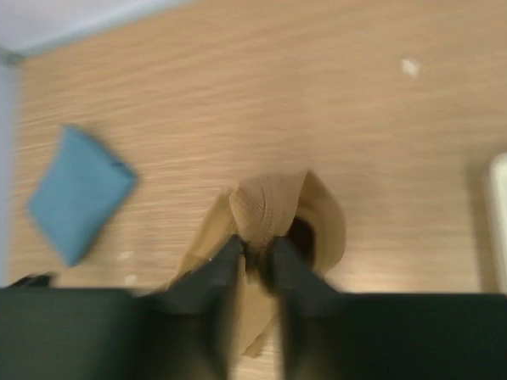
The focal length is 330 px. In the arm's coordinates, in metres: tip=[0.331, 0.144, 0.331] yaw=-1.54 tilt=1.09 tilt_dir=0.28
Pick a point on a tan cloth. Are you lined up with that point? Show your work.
Tan cloth: pixel (258, 211)
Spot straight below the gripper: (254, 243)
Gap right in the image ≈ 0.004 m
Gap up in the image ≈ 0.014 m
Image right, in the arm's axes = (cos(yaw), sin(yaw)) = (cos(-1.54), sin(-1.54)) = (0.031, -1.000)
Image up, in the arm's axes = (-sin(yaw), cos(yaw)) = (1.000, 0.031)
Move = gap right * image right + gap up * image up = 0.004 * (0.031, -1.000) + 0.014 * (1.000, 0.031) = (0.014, -0.004) m
New position = tip + move = (0.331, 0.144) + (0.014, -0.004) = (0.345, 0.140) m
Distance to move = sqrt(0.014^2 + (-0.004)^2) = 0.015 m
Lined up (within 0.02 m)? 0.015 < 0.02, so yes
